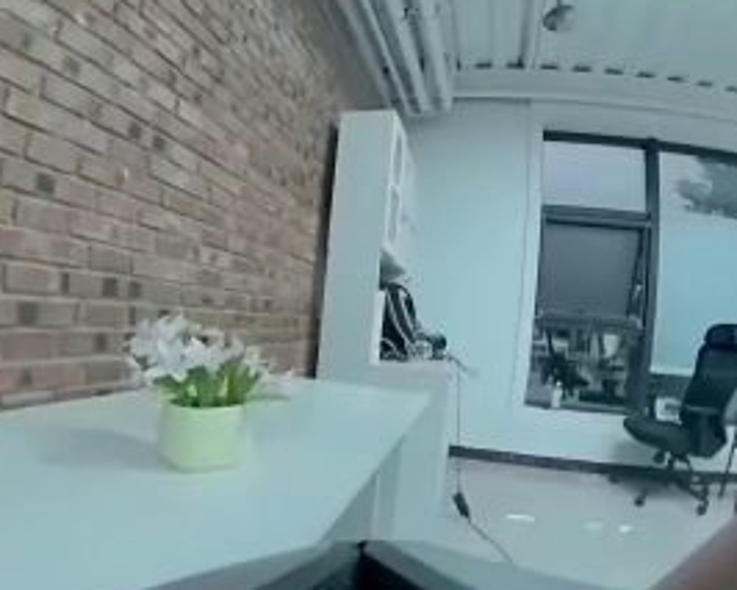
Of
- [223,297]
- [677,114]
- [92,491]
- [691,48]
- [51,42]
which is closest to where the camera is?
[92,491]

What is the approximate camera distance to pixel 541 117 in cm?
285.4

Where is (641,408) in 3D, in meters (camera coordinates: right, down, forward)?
(2.020, 0.807, 2.727)

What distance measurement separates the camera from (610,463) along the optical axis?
2.529 m

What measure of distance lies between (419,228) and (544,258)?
97.9 cm

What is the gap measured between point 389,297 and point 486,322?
1011 mm

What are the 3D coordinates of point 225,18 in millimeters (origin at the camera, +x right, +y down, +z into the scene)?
(-401, -812, 1062)

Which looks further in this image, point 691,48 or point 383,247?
point 691,48

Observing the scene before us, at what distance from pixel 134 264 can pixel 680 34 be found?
3.160 m

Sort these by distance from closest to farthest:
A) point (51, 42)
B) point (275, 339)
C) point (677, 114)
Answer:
point (51, 42) < point (275, 339) < point (677, 114)

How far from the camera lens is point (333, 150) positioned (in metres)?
1.970

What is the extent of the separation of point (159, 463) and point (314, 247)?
4.680ft

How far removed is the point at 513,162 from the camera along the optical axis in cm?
285.5

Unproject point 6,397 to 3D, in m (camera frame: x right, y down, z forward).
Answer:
(-0.610, 0.165, 0.551)

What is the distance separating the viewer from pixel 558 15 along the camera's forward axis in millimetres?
1743

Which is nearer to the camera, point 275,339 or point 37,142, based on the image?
point 37,142

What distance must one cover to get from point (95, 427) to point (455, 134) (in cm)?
295.0

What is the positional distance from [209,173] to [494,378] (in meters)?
2.273

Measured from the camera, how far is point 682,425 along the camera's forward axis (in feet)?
6.783

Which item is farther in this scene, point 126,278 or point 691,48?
point 691,48

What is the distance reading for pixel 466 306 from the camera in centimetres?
280.1

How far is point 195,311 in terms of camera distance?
1064mm

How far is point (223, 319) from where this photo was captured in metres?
1.193
